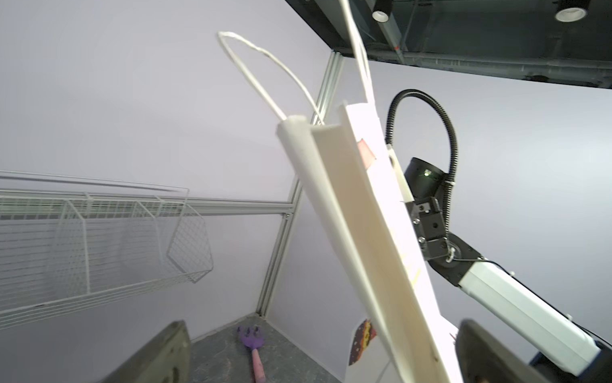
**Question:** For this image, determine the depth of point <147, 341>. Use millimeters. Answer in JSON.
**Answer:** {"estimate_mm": 699}

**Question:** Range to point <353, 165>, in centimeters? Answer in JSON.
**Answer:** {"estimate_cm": 11.1}

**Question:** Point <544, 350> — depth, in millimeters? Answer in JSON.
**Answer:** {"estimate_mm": 349}

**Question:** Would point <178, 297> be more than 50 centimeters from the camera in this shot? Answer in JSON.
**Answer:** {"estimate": true}

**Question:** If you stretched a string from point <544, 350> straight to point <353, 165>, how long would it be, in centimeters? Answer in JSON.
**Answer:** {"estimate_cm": 43.0}

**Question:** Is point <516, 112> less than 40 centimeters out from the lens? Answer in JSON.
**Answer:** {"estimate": false}

